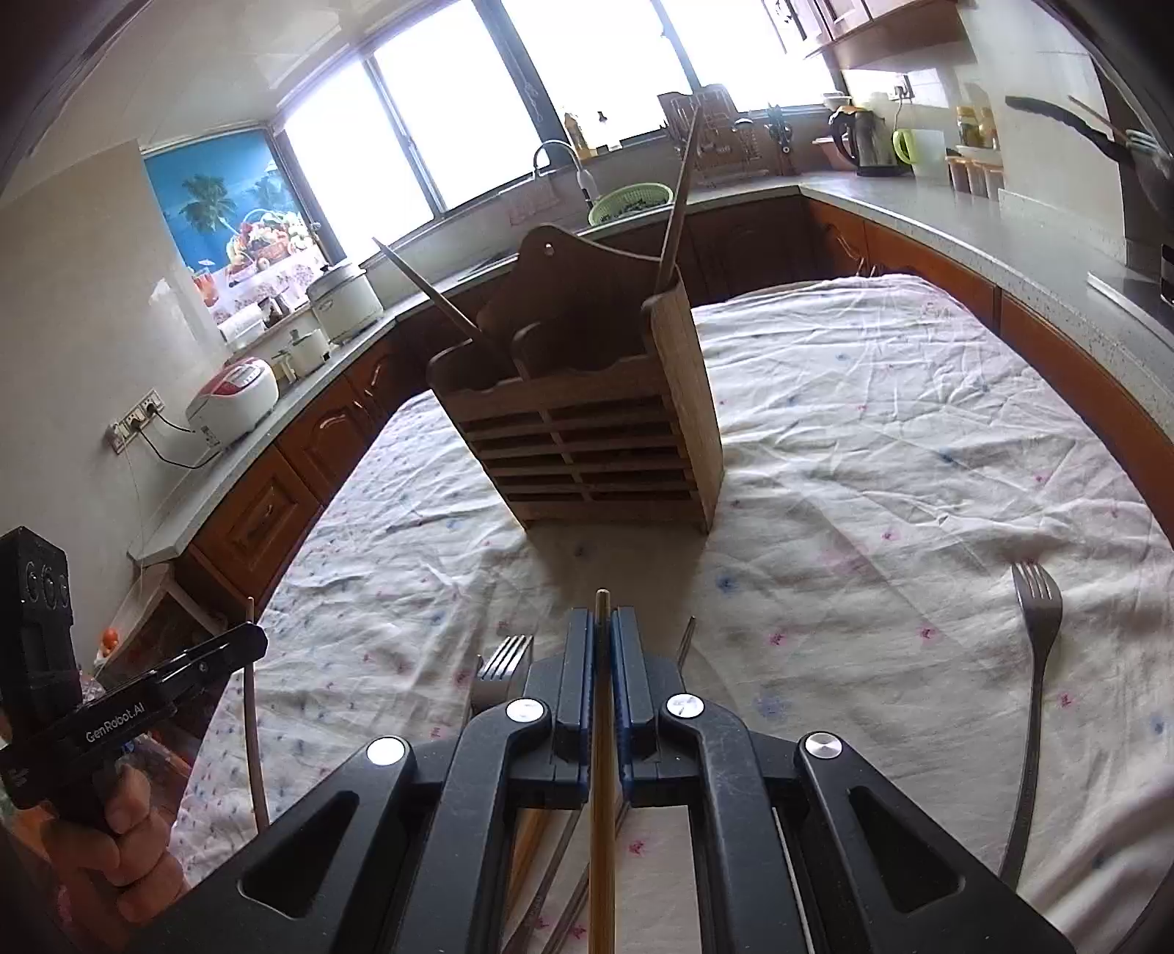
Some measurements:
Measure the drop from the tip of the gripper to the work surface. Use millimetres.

94

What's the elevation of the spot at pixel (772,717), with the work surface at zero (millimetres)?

0

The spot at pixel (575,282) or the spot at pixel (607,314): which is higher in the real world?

spot at pixel (575,282)

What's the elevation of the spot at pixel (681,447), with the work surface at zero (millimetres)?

63

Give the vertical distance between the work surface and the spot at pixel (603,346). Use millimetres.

104

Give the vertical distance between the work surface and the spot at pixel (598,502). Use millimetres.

23

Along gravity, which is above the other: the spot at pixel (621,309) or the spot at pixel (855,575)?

spot at pixel (621,309)

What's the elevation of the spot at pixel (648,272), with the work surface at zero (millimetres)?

139

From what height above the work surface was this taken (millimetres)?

200

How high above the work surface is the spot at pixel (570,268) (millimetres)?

153

